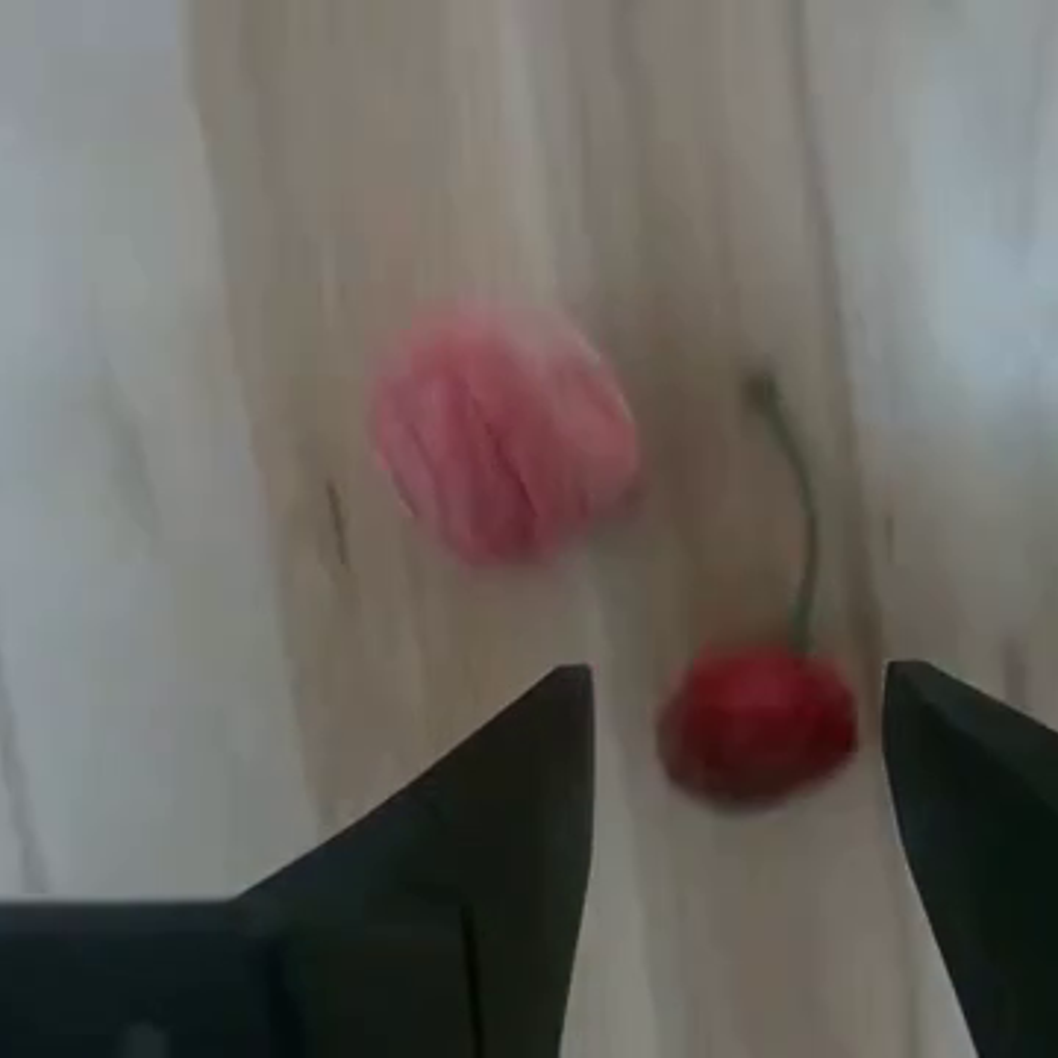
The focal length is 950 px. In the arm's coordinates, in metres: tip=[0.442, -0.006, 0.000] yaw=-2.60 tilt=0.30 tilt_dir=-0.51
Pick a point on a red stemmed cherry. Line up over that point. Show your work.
Red stemmed cherry: at (756, 721)
Going straight down, the gripper lands at: (741, 690)
Offset right in the image ≈ 0.002 m
Offset up in the image ≈ -0.003 m
Image right, in the arm's axes = (cos(yaw), sin(yaw)) = (cos(-2.60), sin(-2.60)) = (-0.857, -0.516)
Image up, in the arm's axes = (-sin(yaw), cos(yaw)) = (0.516, -0.857)
Move = offset right * image right + offset up * image up = 0.002 * (-0.857, -0.516) + (-0.003) * (0.516, -0.857) = (-0.003, 0.002) m
New position = tip + move = (0.442, -0.006) + (-0.003, 0.002) = (0.439, -0.004) m
Distance to move = sqrt((-0.003)^2 + 0.002^2) = 0.004 m
Lined up before the move (within 0.02 m)? 0.004 < 0.02, so yes
